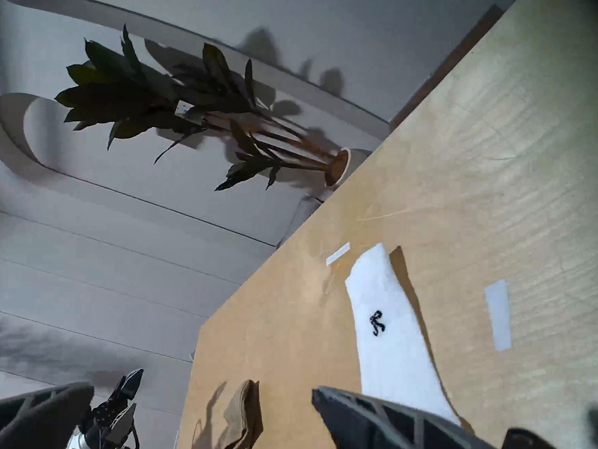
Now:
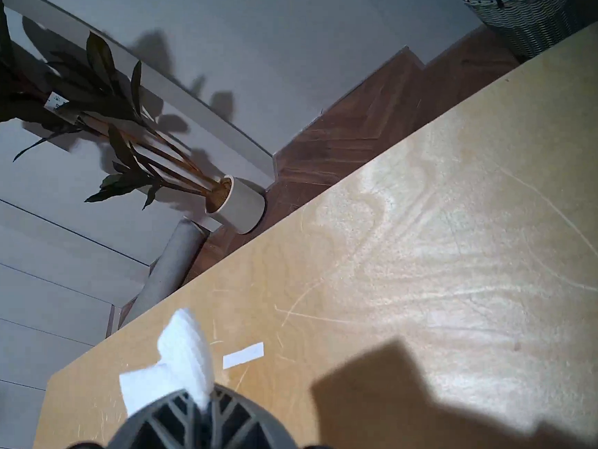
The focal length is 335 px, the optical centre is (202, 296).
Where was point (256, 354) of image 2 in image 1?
[345, 250]
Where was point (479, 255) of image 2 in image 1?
[454, 159]
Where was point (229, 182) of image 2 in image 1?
[346, 153]
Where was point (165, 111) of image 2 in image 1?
[277, 99]
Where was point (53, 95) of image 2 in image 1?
[180, 102]
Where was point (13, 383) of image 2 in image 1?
[161, 354]
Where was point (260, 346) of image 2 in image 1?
[347, 244]
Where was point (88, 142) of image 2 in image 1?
[213, 138]
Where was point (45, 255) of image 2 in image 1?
[182, 244]
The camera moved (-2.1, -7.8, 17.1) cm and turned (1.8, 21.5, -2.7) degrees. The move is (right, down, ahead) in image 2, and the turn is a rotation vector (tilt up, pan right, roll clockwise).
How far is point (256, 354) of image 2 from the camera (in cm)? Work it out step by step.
In image 1: (345, 250)
Lens distortion: small
With the camera's turn undone = (345, 250) rotated by (-1.8, -21.5, 2.7) degrees = (213, 267)
Parallax in y = 267 - 354 = -87 px
Pixels from centre = 267 - 296 = -29 px
Depth = (focal length * move down - pixels from centre * move ahead) / parallax = (335 * (-7.8) - (-29) * 17.1) / (-87) = (-2613 - (-495.9)) / (-87) = -2117.1 / (-87) = 24.3 cm
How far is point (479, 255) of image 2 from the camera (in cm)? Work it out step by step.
In image 1: (454, 159)
Lens distortion: too large to triangulate
Depth by eye ≈ 14.0 cm
